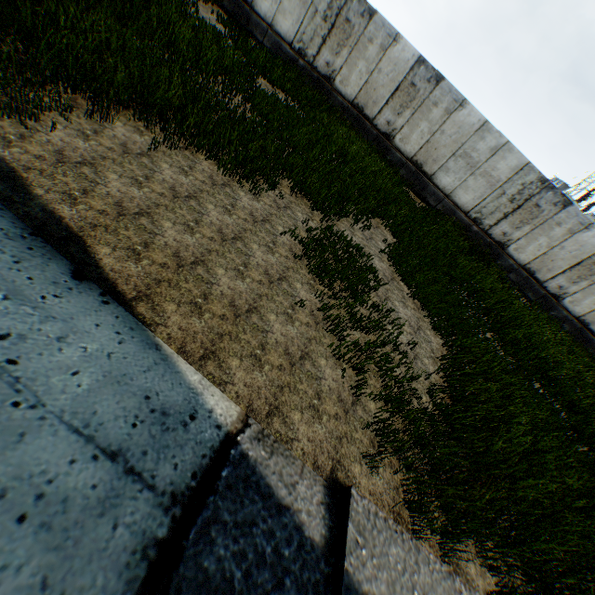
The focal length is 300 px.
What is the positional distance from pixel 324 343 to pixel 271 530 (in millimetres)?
2558

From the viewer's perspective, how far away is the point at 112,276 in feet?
10.9

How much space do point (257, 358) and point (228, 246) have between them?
1908 mm

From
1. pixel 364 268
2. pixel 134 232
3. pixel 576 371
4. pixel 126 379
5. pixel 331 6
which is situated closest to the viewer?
pixel 126 379

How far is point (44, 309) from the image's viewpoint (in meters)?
2.60

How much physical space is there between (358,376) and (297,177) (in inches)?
197

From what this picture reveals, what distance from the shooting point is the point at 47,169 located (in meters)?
3.66

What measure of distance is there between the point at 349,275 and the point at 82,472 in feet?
16.3

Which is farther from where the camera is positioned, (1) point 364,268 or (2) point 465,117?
(2) point 465,117

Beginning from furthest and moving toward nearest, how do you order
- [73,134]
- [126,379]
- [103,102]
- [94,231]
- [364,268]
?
[364,268] → [103,102] → [73,134] → [94,231] → [126,379]

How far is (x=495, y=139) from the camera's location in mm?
12203

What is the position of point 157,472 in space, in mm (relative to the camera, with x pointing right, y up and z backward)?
(-1069, -1339, -2273)

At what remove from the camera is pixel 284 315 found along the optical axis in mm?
4512

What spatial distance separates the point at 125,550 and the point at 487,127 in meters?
16.0

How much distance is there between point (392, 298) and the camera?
22.4ft

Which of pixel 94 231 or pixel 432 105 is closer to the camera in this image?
pixel 94 231

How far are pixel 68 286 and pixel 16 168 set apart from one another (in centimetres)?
177

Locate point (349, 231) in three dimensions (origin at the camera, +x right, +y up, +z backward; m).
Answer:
(1.32, 1.71, -7.63)

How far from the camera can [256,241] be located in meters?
5.19

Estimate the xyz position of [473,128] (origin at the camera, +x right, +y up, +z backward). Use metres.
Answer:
(7.28, 6.97, -12.29)

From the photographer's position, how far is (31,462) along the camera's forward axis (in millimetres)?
1842

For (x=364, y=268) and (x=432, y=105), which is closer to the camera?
(x=364, y=268)

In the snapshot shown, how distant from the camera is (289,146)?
8.02 meters
